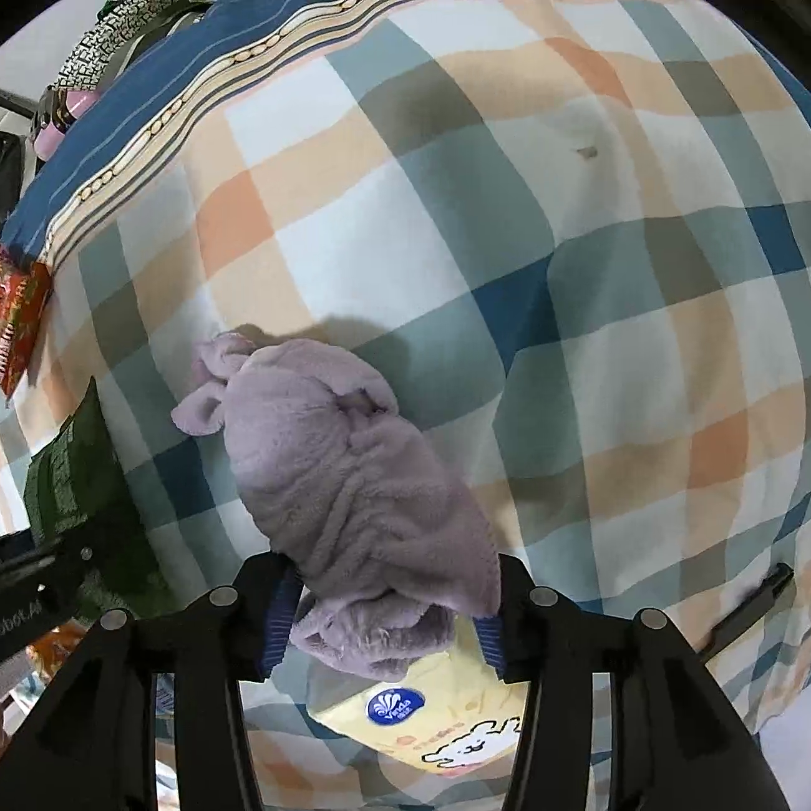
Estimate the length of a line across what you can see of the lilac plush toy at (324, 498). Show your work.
True size ≈ 5.0 cm
Opposite edges: (261, 533), (430, 442)
Size in the image = √((430 − 261)² + (533 − 442)²) = 192 px
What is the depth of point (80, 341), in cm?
13.2
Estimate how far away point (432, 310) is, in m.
0.094
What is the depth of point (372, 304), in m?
0.097
